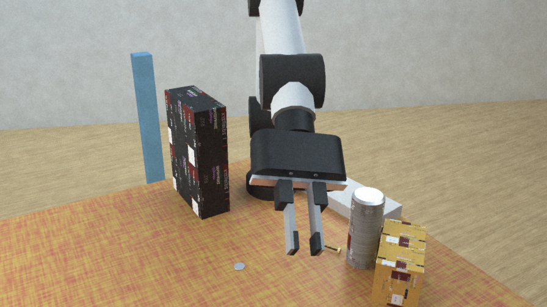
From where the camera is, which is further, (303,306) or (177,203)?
(177,203)

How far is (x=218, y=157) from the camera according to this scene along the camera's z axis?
867mm

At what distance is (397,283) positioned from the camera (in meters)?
0.679

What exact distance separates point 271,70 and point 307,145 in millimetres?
129

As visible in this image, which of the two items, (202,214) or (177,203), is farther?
(177,203)

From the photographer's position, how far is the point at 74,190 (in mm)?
2728

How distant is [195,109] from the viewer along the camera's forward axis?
0.815 m

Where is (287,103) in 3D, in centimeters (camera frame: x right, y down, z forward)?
(2.0, -7.0, 65.4)

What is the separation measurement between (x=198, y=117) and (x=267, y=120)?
0.148m

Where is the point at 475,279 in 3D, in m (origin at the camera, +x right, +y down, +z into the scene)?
(0.330, 0.206, 0.757)

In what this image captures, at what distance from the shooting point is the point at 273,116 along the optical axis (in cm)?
67.0

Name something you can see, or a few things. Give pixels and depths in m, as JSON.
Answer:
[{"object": "box", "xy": [399, 264], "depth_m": 0.672}, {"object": "can", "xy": [365, 228], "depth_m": 0.733}]

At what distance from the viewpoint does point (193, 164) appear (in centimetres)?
86.5

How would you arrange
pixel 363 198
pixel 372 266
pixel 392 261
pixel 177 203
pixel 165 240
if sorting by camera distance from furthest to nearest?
pixel 177 203, pixel 165 240, pixel 372 266, pixel 363 198, pixel 392 261

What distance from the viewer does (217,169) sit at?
875mm

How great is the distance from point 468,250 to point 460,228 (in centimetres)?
18.6

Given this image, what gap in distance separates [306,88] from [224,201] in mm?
338

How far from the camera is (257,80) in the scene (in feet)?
2.900
